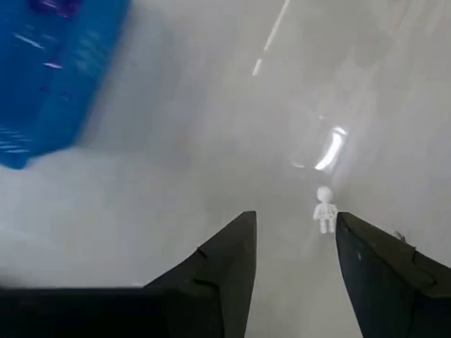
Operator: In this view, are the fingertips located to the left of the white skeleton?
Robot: yes
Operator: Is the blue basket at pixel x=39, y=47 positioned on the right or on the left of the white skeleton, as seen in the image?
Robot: left
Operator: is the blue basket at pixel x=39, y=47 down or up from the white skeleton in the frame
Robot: up
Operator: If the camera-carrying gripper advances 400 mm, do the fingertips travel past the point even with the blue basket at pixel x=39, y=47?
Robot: yes
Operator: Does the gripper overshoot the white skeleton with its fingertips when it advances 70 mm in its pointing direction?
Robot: no
